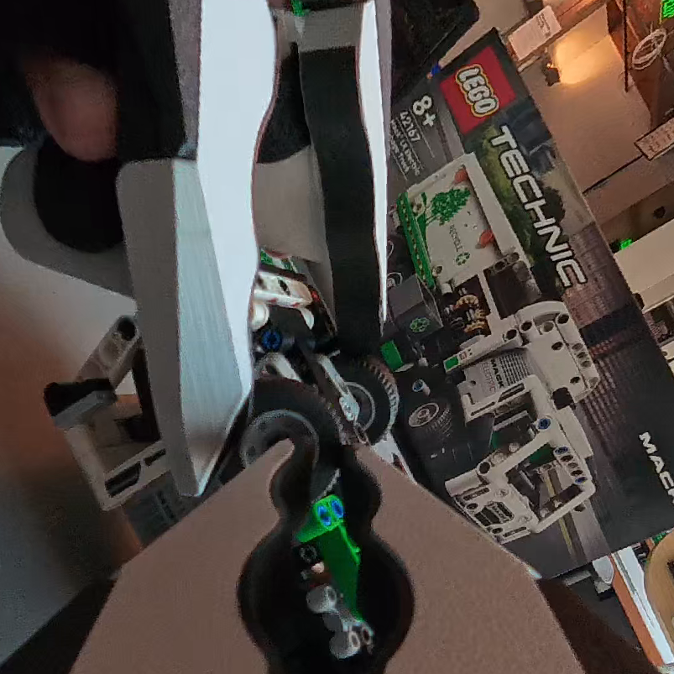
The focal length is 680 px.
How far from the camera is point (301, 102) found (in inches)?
7.94

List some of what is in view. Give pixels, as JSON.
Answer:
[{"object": "wheel", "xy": [274, 423]}]

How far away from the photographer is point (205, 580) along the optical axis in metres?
0.09

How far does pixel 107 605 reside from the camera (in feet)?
0.28

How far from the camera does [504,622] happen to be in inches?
3.19

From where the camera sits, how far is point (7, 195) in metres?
0.15

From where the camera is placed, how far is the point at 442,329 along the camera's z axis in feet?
1.69
